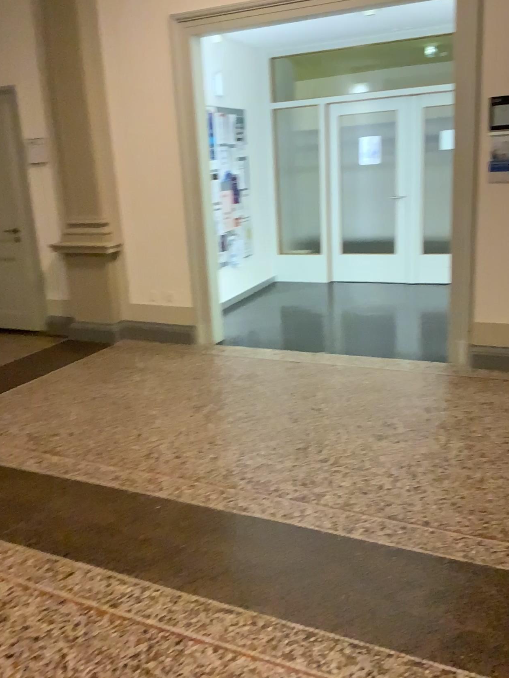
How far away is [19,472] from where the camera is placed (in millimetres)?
3368

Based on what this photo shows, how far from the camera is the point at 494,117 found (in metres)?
4.17

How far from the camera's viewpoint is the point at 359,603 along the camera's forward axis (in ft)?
7.39

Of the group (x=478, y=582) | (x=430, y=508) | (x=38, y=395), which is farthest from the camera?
(x=38, y=395)

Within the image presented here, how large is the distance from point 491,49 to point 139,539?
3.54m

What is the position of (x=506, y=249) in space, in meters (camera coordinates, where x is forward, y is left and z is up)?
(4.37, -1.69, 0.60)

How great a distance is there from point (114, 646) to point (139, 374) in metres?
2.83

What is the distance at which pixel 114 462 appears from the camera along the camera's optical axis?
11.2ft

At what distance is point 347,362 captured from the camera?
4.86 meters

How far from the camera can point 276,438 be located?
3632mm

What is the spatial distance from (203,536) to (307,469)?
741 mm

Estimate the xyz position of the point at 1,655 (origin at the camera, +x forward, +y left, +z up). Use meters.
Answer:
(2.10, 0.81, -1.01)

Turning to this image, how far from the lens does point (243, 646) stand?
6.85 ft

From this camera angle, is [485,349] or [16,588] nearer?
[16,588]

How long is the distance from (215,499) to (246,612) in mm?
801

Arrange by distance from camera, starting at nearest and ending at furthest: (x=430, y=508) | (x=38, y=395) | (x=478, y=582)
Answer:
(x=478, y=582), (x=430, y=508), (x=38, y=395)

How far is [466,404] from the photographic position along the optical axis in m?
3.93

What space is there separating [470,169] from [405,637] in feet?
10.4

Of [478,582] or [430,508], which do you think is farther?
[430,508]

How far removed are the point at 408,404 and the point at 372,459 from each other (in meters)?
0.79

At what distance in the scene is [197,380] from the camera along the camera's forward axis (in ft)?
15.3

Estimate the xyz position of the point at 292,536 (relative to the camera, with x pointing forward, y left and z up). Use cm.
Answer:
(268, -15, -80)
